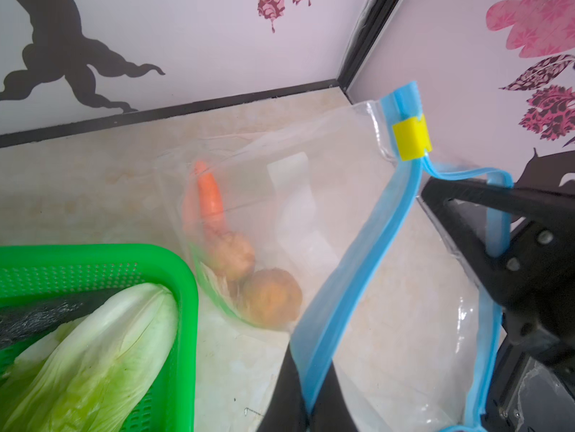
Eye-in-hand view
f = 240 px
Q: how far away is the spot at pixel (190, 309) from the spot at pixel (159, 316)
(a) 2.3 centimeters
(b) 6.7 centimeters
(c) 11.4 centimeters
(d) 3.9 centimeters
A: d
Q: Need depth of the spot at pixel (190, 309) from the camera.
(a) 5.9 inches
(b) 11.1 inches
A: b
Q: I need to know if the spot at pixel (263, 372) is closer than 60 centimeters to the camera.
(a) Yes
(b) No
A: a
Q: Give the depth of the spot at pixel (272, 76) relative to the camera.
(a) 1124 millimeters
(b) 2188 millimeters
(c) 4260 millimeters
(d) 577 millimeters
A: d
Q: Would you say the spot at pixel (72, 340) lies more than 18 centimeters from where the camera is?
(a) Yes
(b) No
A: a
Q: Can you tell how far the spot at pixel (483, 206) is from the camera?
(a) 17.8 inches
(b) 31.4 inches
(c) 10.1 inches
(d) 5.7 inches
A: d
